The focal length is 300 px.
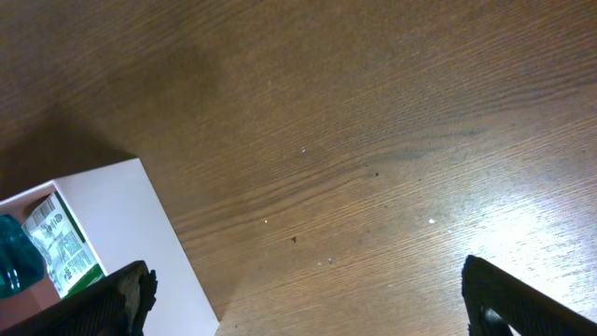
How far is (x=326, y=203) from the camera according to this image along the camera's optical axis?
0.912 ft

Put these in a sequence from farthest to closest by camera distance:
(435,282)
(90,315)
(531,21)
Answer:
(435,282) > (531,21) > (90,315)

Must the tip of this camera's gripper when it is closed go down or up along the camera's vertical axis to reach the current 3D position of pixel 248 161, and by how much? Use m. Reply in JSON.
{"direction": "up", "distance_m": 0.039}

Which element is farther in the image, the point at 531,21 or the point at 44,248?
the point at 44,248

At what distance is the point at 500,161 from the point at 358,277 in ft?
0.533

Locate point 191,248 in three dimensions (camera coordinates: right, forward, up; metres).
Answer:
(-0.104, 0.301, -0.082)

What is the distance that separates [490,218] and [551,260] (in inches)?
2.66

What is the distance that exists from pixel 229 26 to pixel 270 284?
0.793ft

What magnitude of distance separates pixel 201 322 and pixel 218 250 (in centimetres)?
6.9

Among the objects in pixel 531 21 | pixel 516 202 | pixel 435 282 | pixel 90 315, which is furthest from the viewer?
pixel 435 282

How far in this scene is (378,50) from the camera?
249 millimetres

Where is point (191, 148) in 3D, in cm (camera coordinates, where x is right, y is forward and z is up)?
(-9.7, 28.1, 1.7)

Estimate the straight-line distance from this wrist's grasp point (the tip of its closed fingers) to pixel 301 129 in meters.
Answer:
0.186

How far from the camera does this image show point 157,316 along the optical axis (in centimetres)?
23.8

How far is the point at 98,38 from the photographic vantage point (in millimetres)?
271

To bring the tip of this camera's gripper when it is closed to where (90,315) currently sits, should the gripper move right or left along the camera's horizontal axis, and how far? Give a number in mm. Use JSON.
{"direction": "left", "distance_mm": 46}

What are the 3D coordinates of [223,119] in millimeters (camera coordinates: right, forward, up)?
(-65, 273, 43)

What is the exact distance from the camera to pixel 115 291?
0.249ft

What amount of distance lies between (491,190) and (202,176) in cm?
25.8

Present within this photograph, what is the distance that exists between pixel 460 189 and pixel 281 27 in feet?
0.680

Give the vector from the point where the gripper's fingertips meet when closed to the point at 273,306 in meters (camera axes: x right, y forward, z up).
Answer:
(-0.022, 0.209, -0.106)

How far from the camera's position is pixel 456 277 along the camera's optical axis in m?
0.279

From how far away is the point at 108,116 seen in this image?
0.284 meters

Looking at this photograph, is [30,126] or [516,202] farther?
[30,126]

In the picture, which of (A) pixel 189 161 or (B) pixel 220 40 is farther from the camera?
(A) pixel 189 161

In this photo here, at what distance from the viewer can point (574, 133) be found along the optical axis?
245 millimetres

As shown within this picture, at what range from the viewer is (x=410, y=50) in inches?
9.70
